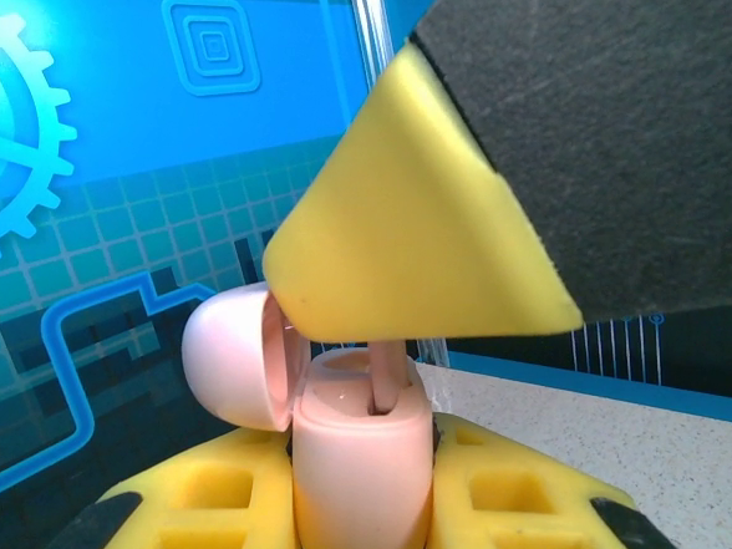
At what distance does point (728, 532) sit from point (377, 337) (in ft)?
1.699

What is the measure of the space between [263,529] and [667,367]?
0.716 m

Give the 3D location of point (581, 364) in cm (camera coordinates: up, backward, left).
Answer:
(-13.2, -72.2, -32.0)

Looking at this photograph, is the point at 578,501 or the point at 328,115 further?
the point at 328,115

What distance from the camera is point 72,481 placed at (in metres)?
0.491

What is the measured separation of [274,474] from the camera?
7.1cm

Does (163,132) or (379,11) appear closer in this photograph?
(163,132)

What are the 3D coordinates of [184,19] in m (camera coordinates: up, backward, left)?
(0.305, -0.566, 0.217)

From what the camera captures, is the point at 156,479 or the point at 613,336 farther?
the point at 613,336

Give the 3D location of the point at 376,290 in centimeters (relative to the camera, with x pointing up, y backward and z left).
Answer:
(-0.2, -6.0, -0.1)

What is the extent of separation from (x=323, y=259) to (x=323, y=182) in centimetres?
1.0

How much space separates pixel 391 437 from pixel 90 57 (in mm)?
576

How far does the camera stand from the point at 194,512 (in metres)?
0.063

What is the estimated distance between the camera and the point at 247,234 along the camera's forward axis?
2.079ft

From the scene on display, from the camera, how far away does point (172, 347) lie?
56.5cm

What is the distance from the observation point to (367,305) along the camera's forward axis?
6.2 cm

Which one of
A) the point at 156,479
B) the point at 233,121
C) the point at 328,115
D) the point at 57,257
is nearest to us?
the point at 156,479

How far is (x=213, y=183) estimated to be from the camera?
597 millimetres

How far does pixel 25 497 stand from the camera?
46.2 cm

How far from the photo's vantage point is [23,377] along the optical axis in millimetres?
458

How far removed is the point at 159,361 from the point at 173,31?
38.6 centimetres

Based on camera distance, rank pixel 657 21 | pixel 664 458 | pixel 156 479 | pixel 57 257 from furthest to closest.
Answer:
pixel 664 458 > pixel 57 257 > pixel 156 479 > pixel 657 21

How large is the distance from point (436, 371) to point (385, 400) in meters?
0.757
